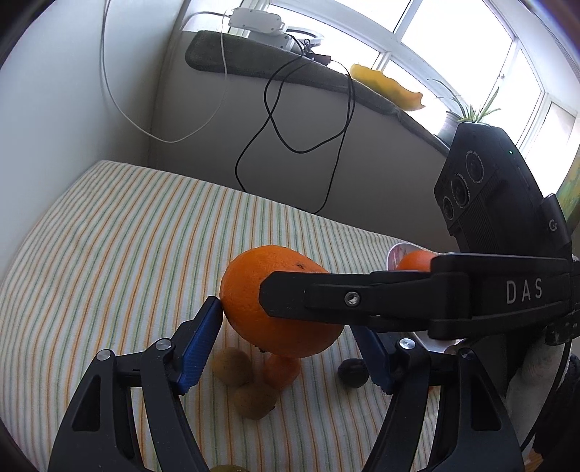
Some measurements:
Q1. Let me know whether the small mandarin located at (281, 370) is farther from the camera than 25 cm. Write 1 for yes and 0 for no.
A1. 0

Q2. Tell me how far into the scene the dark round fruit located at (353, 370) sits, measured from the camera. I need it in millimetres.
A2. Somewhere near 143 mm.

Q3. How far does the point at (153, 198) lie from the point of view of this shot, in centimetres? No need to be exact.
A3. 20 cm, roughly.

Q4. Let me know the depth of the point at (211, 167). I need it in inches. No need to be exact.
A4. It's about 17 in away.

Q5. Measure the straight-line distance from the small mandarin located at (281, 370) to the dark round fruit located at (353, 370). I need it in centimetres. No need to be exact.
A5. 6 cm

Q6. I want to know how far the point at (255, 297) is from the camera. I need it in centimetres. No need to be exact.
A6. Roughly 10 cm from the viewpoint.

